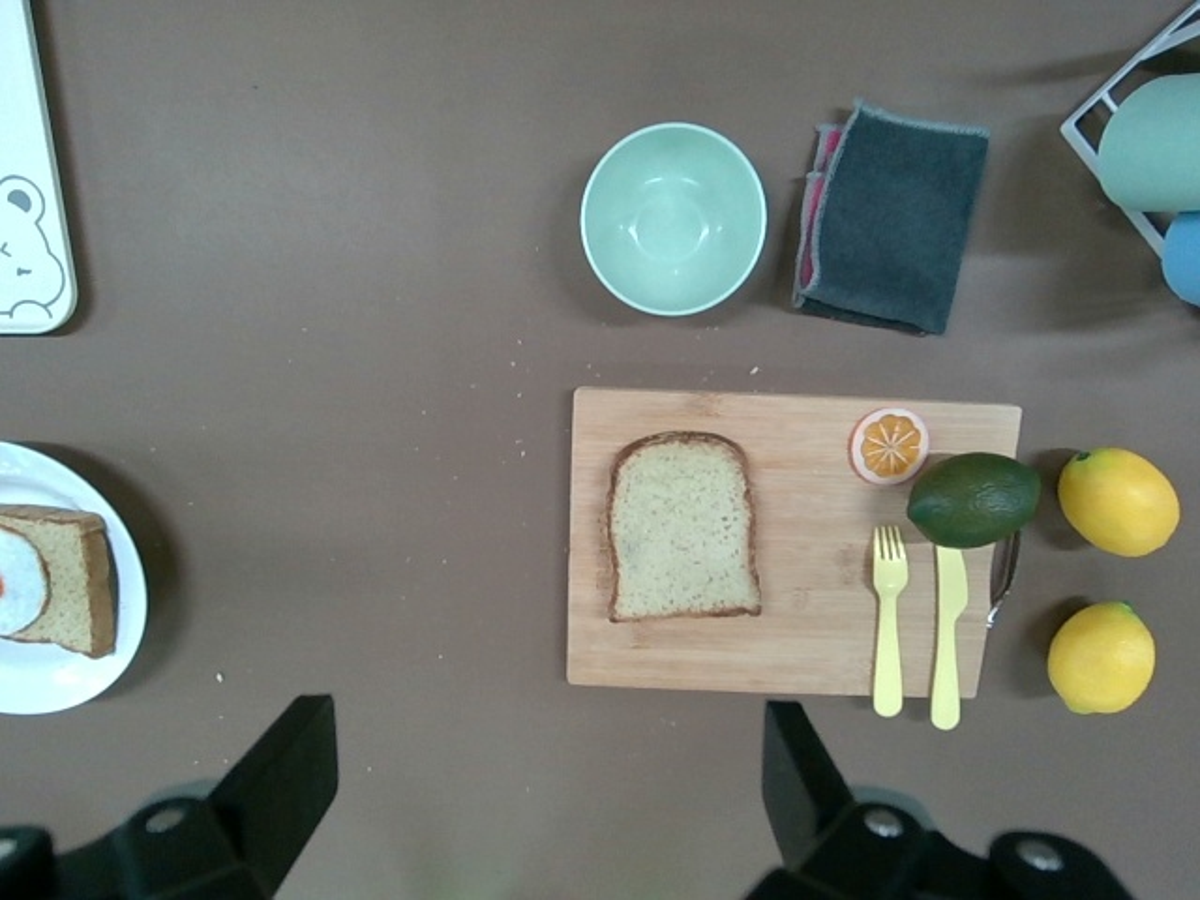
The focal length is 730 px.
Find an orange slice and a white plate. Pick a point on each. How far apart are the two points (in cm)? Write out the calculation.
Orange slice: at (889, 441), depth ≈ 52.9 cm
White plate: at (44, 675), depth ≈ 58.1 cm
Offset across the image ≈ 68.8 cm
Depth offset = 58.1 − 52.9 = 5.2 cm
Distance = √(offset across the image² + depth offset²) = √(68.8² + 5.2²) = 69.0 cm
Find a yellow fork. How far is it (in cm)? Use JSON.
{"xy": [889, 570], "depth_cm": 54.3}
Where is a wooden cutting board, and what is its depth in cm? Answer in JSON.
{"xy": [810, 645], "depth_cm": 56.9}
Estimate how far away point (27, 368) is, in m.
0.552
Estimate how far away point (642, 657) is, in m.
0.575
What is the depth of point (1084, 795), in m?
0.606
